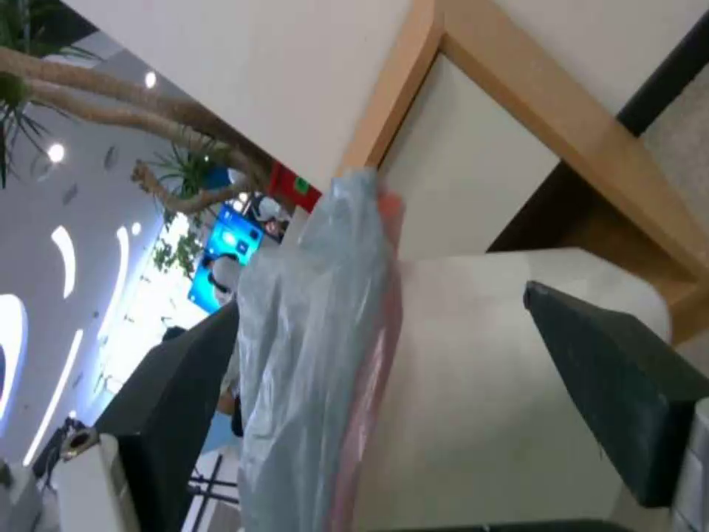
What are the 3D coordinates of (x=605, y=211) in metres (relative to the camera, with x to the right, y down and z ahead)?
(0.397, -0.068, 0.566)

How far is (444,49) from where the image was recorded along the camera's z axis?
12.93 inches

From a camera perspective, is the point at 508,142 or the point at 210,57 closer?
the point at 508,142

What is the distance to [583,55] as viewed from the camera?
0.606m

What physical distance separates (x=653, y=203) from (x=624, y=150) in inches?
4.66

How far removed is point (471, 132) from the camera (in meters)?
0.363

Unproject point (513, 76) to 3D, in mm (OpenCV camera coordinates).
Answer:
(166, -151, 375)

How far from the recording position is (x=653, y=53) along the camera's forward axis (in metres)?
0.591

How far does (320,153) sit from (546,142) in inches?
19.81

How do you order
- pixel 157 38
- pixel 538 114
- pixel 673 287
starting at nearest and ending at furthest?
1. pixel 538 114
2. pixel 673 287
3. pixel 157 38

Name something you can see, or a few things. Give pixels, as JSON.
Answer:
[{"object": "trash can", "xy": [480, 414]}]

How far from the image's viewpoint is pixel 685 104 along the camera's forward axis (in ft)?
1.960

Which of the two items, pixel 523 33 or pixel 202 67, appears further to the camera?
pixel 202 67

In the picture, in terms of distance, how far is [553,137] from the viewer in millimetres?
353

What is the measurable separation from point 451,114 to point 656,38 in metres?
0.485

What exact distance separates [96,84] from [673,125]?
1363 millimetres

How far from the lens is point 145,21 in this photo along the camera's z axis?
0.691m

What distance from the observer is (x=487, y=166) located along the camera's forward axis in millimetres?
379
